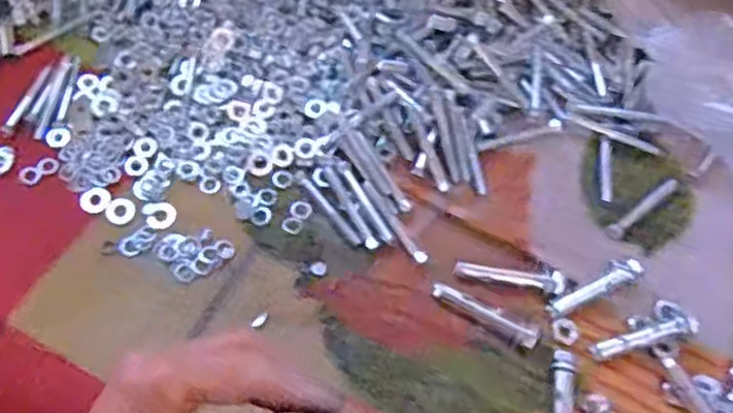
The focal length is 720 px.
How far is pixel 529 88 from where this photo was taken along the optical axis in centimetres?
47.4

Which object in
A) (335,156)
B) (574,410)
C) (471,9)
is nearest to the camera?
(574,410)

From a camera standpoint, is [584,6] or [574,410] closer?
[574,410]

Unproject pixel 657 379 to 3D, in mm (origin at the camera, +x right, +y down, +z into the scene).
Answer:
(149, 88, 424)

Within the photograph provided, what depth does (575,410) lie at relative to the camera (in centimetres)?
40.5

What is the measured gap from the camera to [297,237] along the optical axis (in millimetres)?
427

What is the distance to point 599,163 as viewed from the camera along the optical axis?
1.550ft

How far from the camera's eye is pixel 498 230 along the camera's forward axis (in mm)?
442

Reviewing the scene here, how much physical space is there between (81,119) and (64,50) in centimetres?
5.7

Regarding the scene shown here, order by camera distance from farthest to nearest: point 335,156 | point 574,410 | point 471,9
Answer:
1. point 471,9
2. point 335,156
3. point 574,410

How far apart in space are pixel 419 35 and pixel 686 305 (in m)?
0.217

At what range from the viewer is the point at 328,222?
43.3 cm

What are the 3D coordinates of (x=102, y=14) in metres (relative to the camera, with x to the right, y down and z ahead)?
(-0.181, -0.131, 0.465)

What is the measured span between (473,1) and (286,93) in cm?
14.7

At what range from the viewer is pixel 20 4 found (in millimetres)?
457

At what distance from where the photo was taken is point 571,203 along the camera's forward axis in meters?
0.458

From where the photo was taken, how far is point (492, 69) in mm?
470

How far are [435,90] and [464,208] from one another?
7.6 centimetres

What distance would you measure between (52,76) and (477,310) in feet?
0.990

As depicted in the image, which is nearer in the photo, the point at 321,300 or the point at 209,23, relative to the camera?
the point at 321,300

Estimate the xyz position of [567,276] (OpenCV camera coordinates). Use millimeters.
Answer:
(109, 37, 434)

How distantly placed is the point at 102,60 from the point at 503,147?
0.872 ft

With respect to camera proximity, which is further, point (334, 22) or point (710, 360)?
point (334, 22)
